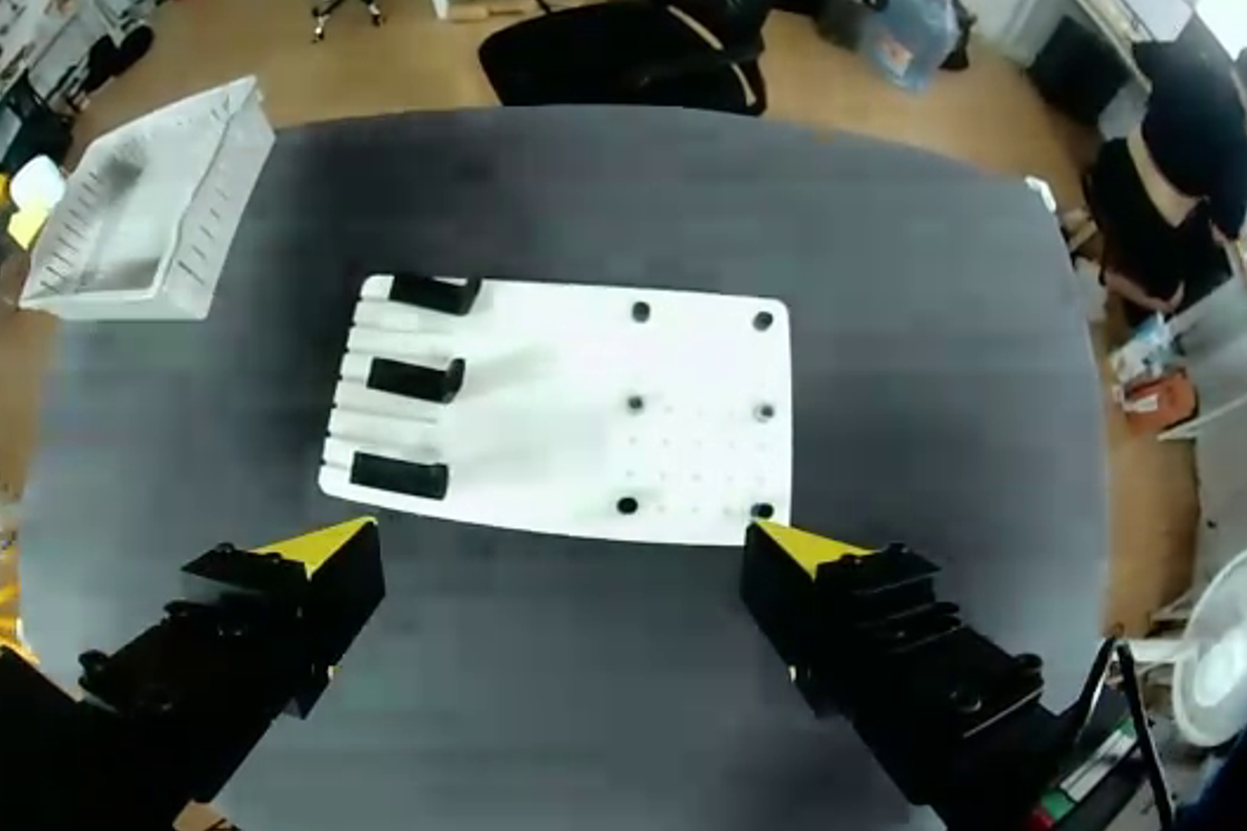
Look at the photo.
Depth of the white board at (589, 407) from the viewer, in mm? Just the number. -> 302
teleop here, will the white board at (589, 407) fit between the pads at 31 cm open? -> yes
